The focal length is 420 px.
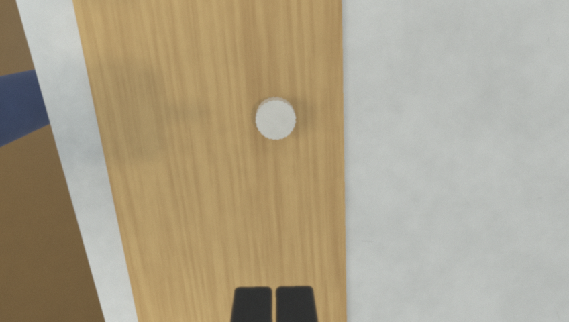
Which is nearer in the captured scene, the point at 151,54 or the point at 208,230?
the point at 151,54

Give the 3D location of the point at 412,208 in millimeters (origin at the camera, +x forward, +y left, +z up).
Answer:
(384, -118, -43)

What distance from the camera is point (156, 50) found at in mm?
330

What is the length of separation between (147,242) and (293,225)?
0.438 ft

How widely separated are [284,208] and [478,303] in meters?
0.223

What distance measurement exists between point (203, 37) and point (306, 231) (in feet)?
0.624

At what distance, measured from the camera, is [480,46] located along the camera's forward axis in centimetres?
34.1

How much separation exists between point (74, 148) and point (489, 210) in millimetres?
373

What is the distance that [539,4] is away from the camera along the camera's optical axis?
33.3 centimetres

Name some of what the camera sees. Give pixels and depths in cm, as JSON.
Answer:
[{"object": "cap", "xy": [275, 118], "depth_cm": 33.4}]

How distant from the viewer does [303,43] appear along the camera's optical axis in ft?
1.091

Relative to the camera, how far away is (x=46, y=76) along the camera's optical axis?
0.336 m

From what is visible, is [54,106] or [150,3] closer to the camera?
[150,3]

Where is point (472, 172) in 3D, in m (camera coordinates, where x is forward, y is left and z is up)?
(0.375, -0.168, -0.010)

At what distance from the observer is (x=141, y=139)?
13.85 inches

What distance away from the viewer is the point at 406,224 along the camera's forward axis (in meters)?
0.389

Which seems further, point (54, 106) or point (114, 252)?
point (114, 252)

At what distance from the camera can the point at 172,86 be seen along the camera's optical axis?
1.112 ft
